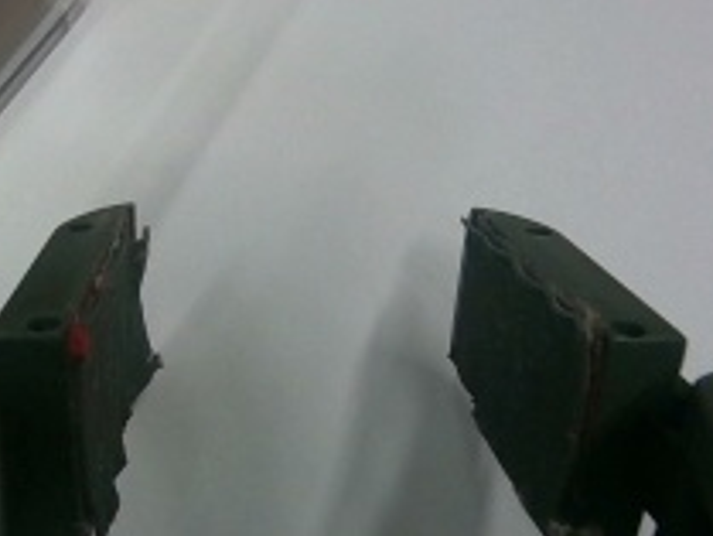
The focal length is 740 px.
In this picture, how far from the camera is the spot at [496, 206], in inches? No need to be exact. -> Approximately 5 inches.
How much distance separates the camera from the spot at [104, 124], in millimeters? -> It's 133 millimeters away.
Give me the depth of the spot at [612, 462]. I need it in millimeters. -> The spot at [612, 462] sits about 68 millimeters away.
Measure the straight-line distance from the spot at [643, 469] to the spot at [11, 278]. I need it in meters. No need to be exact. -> Roughly 0.09 meters in a straight line.
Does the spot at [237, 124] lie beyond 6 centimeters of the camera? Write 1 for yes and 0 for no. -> 1
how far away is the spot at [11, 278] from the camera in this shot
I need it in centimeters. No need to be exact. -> It's 12 centimeters away.
